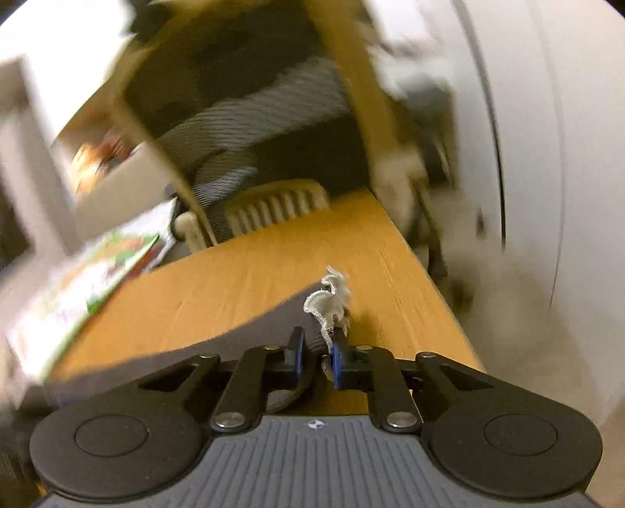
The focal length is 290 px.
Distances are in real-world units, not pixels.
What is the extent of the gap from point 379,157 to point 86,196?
193.4cm

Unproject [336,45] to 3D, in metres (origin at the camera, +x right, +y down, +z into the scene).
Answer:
(0.025, -0.277, 0.292)

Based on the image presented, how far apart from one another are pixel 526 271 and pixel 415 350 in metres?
0.898

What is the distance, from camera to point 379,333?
19.4cm

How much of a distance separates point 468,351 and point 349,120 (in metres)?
0.343

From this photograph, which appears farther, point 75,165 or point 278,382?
point 75,165

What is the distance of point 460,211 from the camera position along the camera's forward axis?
127.1cm

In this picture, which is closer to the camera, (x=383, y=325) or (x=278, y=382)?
(x=278, y=382)

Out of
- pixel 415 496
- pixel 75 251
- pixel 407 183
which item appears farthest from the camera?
pixel 75 251

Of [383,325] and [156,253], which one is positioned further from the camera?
[156,253]

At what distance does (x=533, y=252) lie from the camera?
716 mm

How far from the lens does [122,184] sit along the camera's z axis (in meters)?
1.350

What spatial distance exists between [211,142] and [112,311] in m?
0.332

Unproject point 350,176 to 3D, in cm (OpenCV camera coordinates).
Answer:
(5.2, -13.4, 42.7)

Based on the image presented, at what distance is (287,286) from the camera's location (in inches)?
11.21

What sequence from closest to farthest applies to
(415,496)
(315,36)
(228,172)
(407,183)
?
1. (415,496)
2. (315,36)
3. (407,183)
4. (228,172)

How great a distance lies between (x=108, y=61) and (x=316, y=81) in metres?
1.601

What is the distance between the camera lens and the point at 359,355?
0.097 metres

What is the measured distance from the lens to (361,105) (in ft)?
1.167

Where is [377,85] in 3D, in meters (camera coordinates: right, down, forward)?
(0.082, -0.241, 0.333)

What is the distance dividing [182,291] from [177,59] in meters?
0.341

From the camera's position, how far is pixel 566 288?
0.541m

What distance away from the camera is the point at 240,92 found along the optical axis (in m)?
0.365
